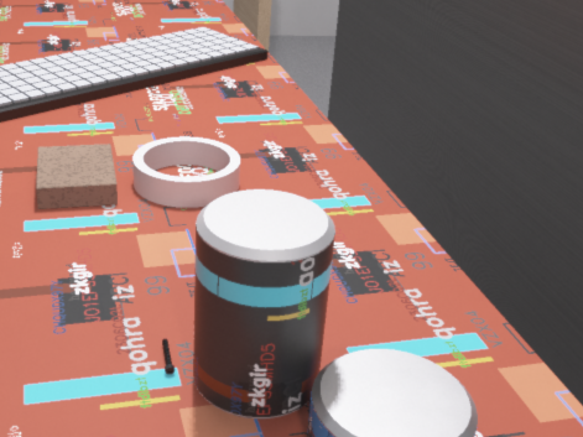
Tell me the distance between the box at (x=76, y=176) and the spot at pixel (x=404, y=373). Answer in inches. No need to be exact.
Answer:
13
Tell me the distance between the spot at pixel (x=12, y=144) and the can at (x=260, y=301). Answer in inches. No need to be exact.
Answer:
17
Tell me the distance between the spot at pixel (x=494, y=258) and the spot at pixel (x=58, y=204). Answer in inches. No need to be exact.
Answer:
26
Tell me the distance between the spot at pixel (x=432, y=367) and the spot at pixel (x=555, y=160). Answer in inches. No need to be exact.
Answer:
23
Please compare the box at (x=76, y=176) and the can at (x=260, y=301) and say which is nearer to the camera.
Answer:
can
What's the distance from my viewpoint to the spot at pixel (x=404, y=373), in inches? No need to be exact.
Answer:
17
